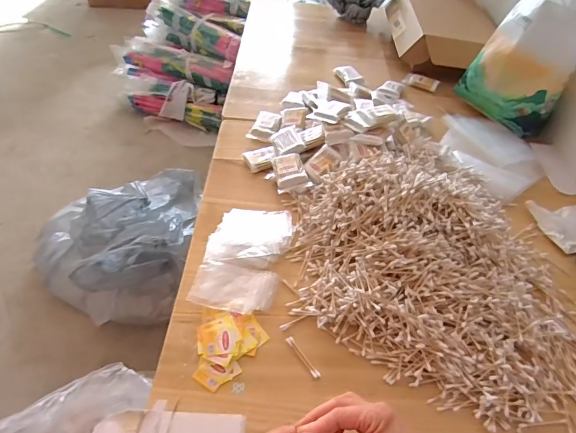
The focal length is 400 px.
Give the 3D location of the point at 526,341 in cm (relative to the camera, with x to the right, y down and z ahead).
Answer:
(32.5, 17.0, 53.2)

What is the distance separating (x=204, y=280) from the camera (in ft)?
2.001

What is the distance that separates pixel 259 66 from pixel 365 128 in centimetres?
47.0

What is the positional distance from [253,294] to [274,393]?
147 mm

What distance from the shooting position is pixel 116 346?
105.0 cm

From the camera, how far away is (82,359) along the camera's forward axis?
102.9 cm

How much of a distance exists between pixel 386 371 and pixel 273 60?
2.906 ft

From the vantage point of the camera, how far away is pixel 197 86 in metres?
1.610

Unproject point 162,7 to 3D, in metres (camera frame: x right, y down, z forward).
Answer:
(-0.502, -0.834, 1.671)

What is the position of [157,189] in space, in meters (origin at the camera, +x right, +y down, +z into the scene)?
(-0.422, -0.085, 1.320)

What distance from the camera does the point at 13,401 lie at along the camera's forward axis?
97.5cm

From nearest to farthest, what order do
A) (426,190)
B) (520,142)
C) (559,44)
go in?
(426,190) → (559,44) → (520,142)

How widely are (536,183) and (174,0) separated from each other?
1553mm

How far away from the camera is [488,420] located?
18.94 inches

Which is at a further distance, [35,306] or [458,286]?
[35,306]

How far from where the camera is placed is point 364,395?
0.510 m

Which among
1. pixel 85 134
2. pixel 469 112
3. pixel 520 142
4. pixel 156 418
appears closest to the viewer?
pixel 156 418

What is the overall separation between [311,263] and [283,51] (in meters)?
0.741

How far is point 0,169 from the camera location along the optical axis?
152.2cm

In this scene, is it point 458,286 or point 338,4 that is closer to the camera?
point 458,286

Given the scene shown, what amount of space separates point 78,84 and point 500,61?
175.7 centimetres

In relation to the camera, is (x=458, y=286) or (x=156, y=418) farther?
(x=458, y=286)

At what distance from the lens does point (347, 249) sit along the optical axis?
0.643 m
